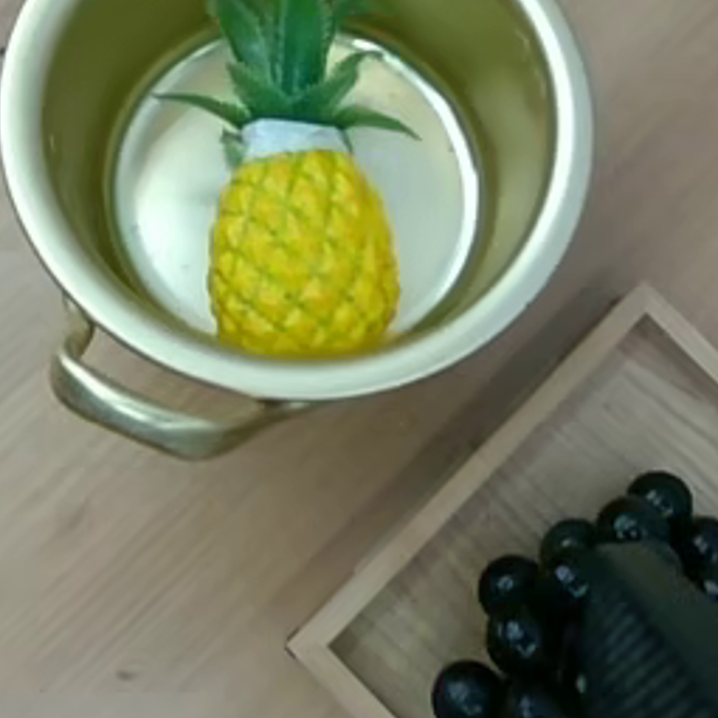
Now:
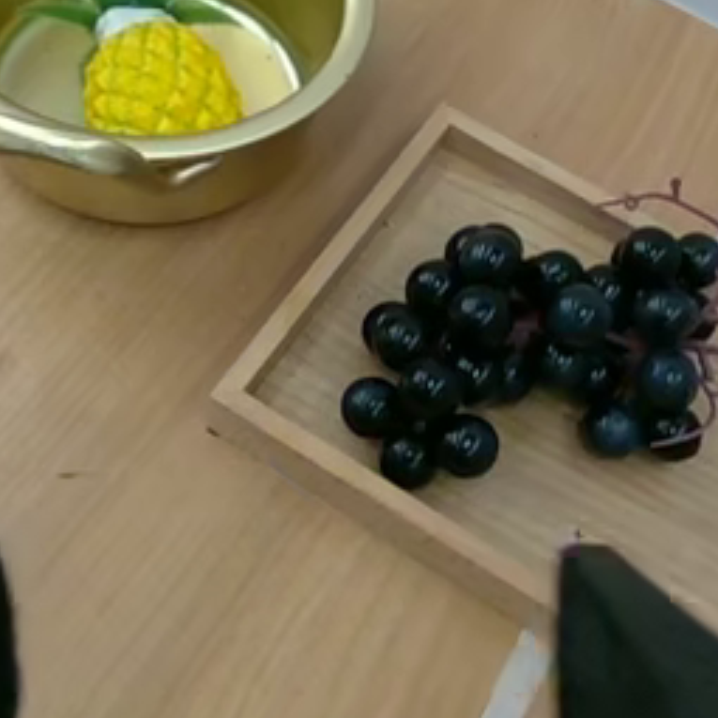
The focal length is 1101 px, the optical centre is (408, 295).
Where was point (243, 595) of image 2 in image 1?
out of view
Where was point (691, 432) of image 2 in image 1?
out of view
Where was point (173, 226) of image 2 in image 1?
hidden
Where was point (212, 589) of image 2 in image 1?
out of view
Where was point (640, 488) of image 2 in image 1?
out of view
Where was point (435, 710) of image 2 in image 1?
out of view
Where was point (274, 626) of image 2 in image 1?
out of view
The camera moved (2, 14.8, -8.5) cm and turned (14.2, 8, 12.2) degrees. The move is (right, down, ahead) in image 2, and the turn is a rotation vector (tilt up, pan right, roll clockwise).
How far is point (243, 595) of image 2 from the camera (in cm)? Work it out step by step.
In image 1: out of view, so can't triangulate
Depth by eye: about 34.8 cm
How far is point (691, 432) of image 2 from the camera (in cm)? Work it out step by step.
In image 1: out of view, so can't triangulate
Depth by eye: about 37.0 cm
